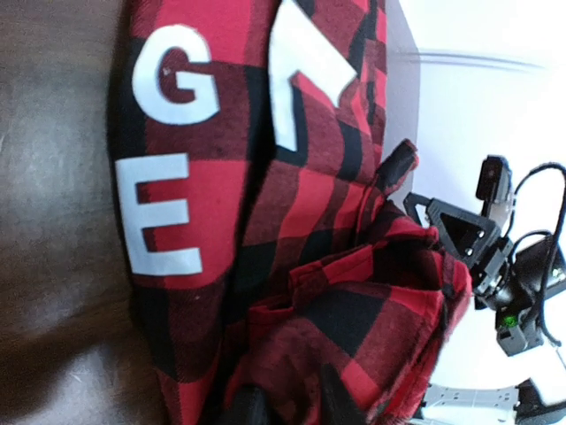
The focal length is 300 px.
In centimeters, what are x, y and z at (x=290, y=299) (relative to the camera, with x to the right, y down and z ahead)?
(0.0, 3.8, 14.2)

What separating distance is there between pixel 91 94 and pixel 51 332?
69 mm

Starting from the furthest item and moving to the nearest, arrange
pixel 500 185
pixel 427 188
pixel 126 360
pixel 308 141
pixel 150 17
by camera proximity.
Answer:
pixel 427 188 → pixel 500 185 → pixel 308 141 → pixel 126 360 → pixel 150 17

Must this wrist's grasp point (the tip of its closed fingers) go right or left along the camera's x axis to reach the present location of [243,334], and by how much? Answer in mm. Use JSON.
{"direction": "left", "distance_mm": 23}

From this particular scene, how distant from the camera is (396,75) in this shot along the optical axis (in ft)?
1.193

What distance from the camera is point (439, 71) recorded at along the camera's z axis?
60.1cm

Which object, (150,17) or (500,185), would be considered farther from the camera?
(500,185)

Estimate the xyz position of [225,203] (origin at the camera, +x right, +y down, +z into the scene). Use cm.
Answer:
(-2.1, -0.6, 9.7)

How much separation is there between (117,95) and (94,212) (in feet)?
0.116

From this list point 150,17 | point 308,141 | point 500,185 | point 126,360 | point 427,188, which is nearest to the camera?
point 150,17

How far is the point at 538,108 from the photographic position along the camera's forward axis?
0.495 m

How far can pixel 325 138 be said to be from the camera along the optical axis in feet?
0.456

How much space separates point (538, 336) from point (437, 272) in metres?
0.311

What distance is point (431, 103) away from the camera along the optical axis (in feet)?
2.053

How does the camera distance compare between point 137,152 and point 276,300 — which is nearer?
point 137,152

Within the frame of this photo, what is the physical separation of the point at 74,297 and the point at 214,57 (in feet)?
0.298

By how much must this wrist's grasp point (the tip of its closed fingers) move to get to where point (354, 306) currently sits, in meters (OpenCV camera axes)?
(0.023, -0.021, 0.016)

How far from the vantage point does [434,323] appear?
9.8 centimetres

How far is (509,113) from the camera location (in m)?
0.534

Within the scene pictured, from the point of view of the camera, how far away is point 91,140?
0.226ft

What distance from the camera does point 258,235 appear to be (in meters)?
0.120

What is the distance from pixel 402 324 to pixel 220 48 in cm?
12.0

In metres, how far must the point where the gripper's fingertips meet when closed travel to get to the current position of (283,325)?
0.019

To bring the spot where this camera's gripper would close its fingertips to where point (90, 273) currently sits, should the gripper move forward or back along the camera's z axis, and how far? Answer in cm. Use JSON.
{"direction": "back", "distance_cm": 1.8}

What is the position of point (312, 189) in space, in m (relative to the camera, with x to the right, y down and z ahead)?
(0.011, -0.015, 0.140)

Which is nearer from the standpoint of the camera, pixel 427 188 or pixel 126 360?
pixel 126 360

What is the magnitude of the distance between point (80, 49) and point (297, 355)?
0.114m
